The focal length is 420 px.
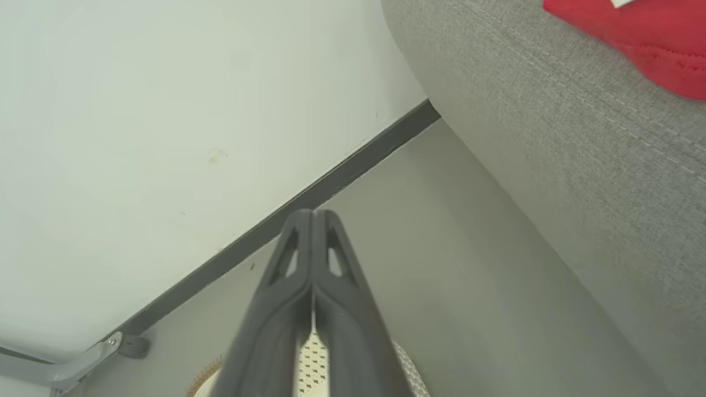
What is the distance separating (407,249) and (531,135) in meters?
0.386

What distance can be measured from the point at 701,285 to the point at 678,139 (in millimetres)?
60

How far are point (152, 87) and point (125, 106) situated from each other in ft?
0.167

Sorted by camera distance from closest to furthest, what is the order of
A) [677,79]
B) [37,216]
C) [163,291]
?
[677,79]
[37,216]
[163,291]

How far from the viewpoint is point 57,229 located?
2.234 ft

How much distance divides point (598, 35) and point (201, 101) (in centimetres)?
52.5

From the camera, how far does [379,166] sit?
74.0 cm

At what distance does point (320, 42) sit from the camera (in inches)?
22.91

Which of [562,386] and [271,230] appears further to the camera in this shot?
[271,230]

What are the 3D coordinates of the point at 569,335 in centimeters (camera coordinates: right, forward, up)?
(23.0, 45.0, -14.6)

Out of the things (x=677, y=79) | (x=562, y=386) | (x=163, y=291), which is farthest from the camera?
(x=163, y=291)

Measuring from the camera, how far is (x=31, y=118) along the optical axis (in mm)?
553

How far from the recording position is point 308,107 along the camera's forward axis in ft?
2.119

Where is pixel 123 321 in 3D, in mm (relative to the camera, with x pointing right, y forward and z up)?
(-490, 872, -265)

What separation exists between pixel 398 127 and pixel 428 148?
2.40 inches

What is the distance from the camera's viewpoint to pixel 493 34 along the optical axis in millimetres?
269

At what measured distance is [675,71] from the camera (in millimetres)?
161

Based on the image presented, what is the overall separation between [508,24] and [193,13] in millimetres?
411

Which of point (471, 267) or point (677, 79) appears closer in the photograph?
point (677, 79)

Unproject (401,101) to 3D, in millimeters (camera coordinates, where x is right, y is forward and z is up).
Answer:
(78, 677, 153)

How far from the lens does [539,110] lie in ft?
0.785

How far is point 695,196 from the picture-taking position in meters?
0.165
